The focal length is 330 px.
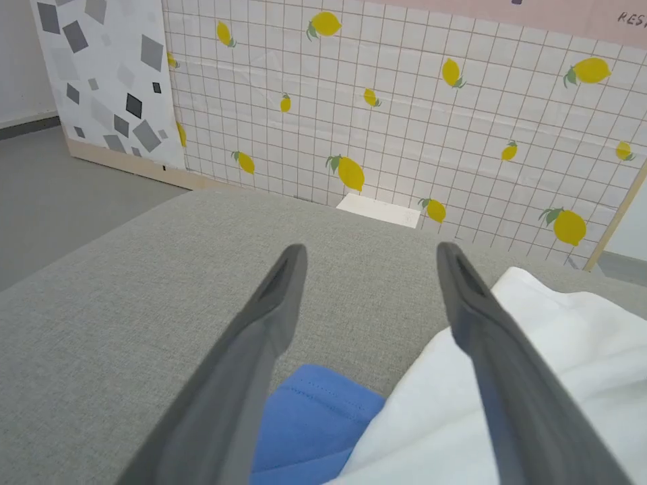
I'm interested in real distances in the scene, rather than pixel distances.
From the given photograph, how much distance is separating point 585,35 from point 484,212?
0.43 meters

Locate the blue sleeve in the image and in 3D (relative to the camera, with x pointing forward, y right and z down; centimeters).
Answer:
(313, 417), at (19.5, -0.6, 10.2)

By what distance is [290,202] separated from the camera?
1.433 ft

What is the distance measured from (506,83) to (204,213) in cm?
67.4

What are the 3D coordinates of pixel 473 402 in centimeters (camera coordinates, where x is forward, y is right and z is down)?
(19.7, 9.3, 10.0)

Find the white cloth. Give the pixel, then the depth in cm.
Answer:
(600,388), 20.0 cm

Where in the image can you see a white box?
(379, 208)

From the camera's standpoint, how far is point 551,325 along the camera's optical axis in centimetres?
24.4

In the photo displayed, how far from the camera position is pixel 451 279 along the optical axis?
8.9 cm

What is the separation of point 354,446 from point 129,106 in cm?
121.6

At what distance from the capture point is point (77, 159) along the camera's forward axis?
1320mm

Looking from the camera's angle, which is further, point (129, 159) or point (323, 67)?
point (129, 159)

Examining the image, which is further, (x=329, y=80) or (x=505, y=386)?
(x=329, y=80)

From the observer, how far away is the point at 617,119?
61.3cm

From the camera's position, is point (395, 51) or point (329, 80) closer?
point (395, 51)

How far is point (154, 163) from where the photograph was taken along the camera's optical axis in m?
1.16

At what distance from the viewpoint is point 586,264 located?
786mm

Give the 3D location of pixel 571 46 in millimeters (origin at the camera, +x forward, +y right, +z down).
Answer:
(588, 499, -398)

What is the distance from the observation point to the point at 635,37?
0.54 meters

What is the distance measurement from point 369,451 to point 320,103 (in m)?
0.82
